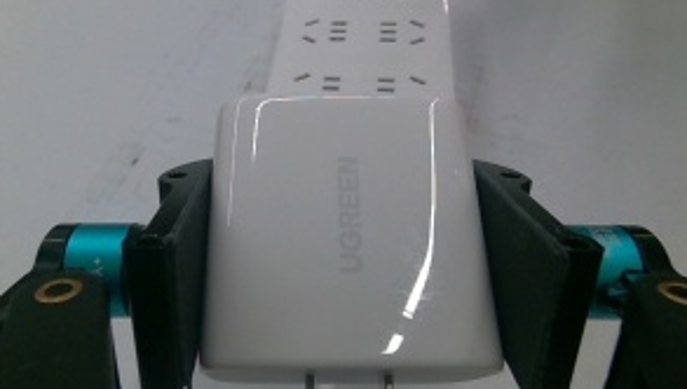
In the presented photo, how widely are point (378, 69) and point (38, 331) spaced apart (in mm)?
210

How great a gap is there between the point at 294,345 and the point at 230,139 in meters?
0.04

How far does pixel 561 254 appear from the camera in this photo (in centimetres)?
7.4

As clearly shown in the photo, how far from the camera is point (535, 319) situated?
8.0cm

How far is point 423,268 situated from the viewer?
8.9 cm

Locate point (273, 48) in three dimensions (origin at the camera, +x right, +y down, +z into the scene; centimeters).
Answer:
(-4.3, -8.8, 30.3)

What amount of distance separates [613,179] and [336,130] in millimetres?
189

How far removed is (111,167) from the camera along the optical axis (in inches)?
9.82

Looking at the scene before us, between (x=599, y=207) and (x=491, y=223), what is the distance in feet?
0.54

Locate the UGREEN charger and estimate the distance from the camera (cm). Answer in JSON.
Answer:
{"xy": [348, 235], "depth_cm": 9.1}

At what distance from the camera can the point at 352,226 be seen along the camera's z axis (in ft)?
0.30

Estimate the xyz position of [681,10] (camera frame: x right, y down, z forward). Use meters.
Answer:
(0.197, -0.108, 0.318)

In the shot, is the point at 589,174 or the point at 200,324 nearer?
the point at 200,324

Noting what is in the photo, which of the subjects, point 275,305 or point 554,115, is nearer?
point 275,305

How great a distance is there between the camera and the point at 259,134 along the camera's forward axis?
0.10 meters

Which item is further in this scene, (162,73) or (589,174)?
(162,73)

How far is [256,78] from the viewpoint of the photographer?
11.32 inches

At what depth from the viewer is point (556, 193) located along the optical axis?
23.8cm
